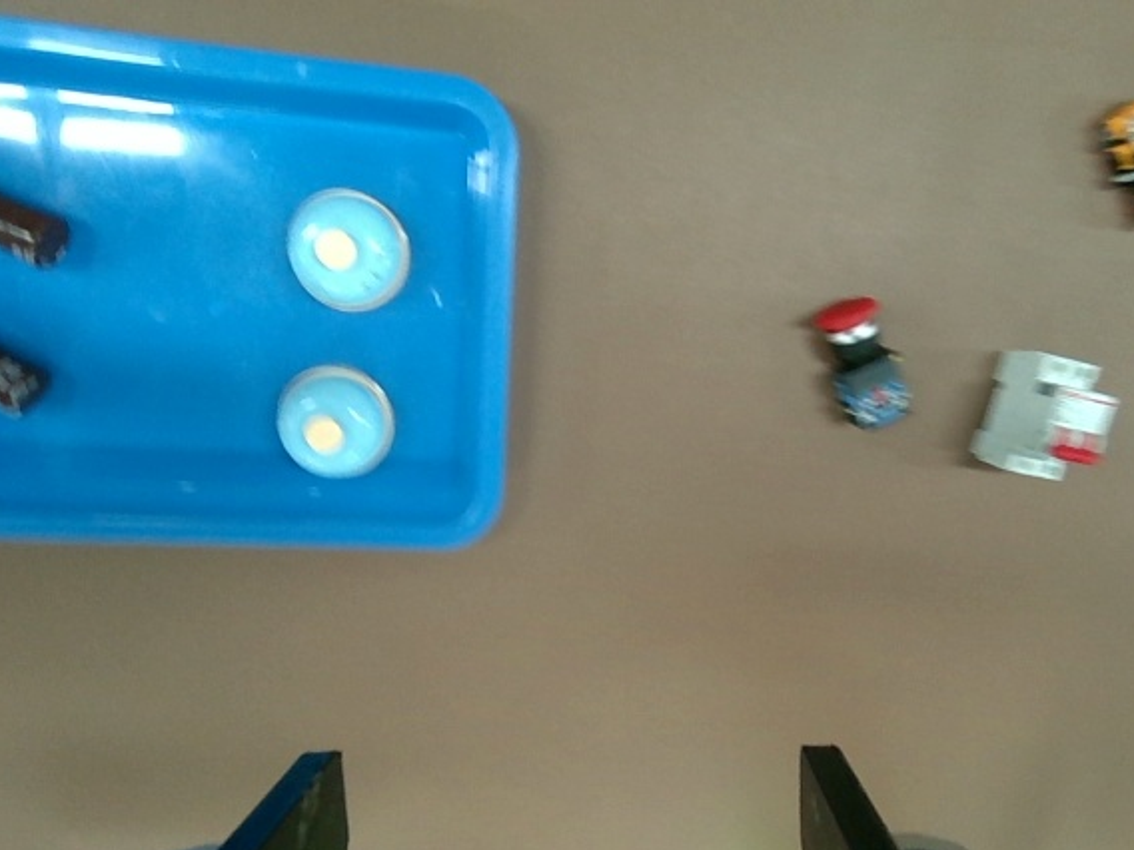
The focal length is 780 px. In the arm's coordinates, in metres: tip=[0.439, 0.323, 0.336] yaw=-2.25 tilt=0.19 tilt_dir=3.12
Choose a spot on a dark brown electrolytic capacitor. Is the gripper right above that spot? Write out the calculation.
Dark brown electrolytic capacitor: at (30, 234)
Spot straight below the gripper: (538, 439)
Error right in the picture ≈ -0.260 m
Error up in the picture ≈ 0.124 m
Picture right, in the arm's axes = (cos(yaw), sin(yaw)) = (cos(-2.25), sin(-2.25)) = (-0.628, -0.778)
Picture up, in the arm's axes = (-sin(yaw), cos(yaw)) = (0.778, -0.628)
Move = error right × picture right + error up × picture up = -0.260 × (-0.628, -0.778) + 0.124 × (0.778, -0.628) = (0.260, 0.124) m
Target = tip + move = (0.439, 0.323) + (0.260, 0.124) = (0.699, 0.447) m
Length of the move = √(0.260² + 0.124²) = 0.288 m
Lined up (within 0.02 m)? 0.288 ≥ 0.02, so no
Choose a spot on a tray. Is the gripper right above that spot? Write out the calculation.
Tray: at (176, 154)
Spot straight below the gripper: (538, 439)
Error right in the picture ≈ -0.191 m
Error up in the picture ≈ 0.166 m
Picture right, in the arm's axes = (cos(yaw), sin(yaw)) = (cos(-2.25), sin(-2.25)) = (-0.628, -0.778)
Picture up, in the arm's axes = (-sin(yaw), cos(yaw)) = (0.778, -0.628)
Move = error right × picture right + error up × picture up = -0.191 × (-0.628, -0.778) + 0.166 × (0.778, -0.628) = (0.249, 0.044) m
Target = tip + move = (0.439, 0.323) + (0.249, 0.044) = (0.688, 0.367) m
Length of the move = √(0.249² + 0.044²) = 0.253 m
Lined up (within 0.02 m)? 0.253 ≥ 0.02, so no
